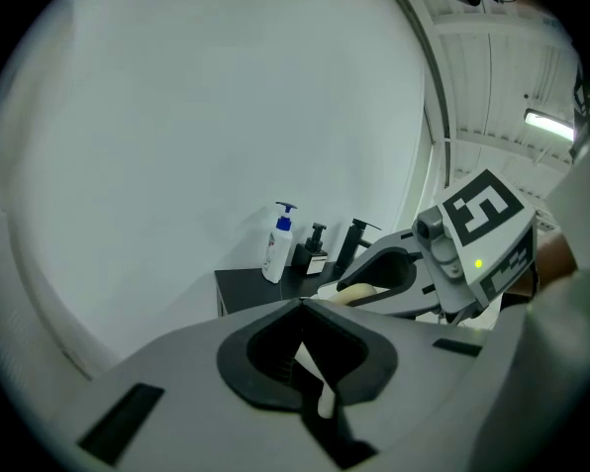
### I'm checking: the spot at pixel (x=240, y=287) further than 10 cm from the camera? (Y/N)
Y.

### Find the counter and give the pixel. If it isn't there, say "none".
(x=247, y=289)

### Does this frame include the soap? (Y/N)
Y.

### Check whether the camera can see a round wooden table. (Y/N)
N.

